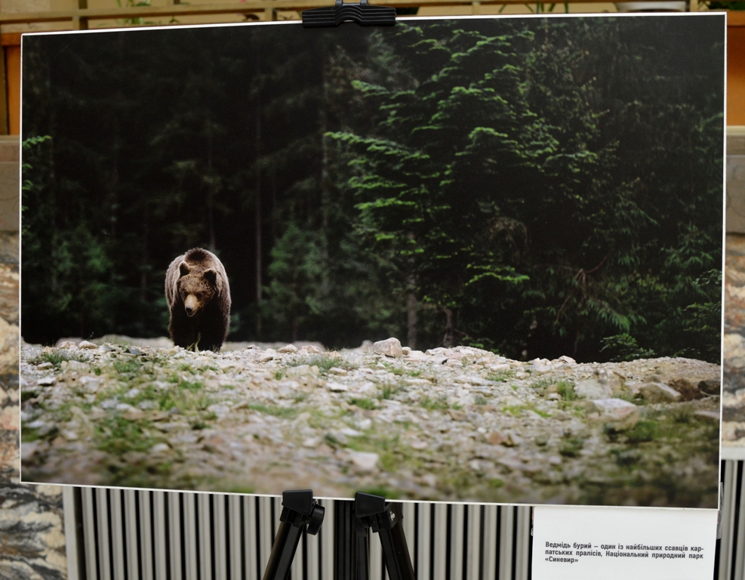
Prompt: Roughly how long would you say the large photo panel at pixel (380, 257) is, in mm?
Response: Maybe 880 millimetres.

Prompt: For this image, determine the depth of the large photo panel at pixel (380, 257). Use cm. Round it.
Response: Maybe 95 centimetres.

